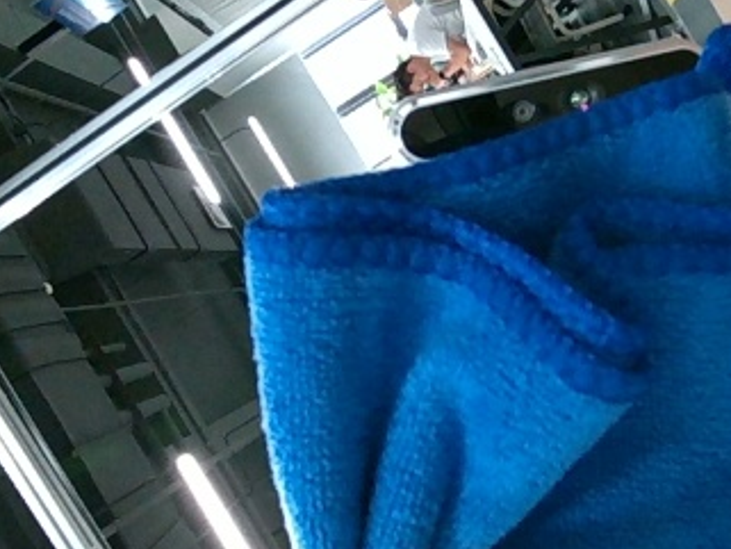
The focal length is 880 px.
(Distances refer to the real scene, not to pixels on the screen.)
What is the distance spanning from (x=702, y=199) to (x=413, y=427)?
61 millimetres

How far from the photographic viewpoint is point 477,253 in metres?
0.135

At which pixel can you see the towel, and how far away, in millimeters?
[686,541], 143 millimeters

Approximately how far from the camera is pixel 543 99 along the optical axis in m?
0.329

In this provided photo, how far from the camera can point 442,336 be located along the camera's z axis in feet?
0.449

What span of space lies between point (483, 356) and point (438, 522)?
28 mm

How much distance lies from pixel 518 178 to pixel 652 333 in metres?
0.033

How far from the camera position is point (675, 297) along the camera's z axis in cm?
14.1

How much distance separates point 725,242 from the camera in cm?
14.0

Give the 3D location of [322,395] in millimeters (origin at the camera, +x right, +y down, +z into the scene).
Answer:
(-7, 19, 136)

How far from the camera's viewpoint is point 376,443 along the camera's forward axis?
0.457ft

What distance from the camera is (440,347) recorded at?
137 millimetres

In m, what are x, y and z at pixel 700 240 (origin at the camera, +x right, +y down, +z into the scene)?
(0.054, -0.006, 0.141)

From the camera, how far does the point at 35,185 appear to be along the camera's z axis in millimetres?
1251

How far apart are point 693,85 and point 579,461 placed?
0.065 metres
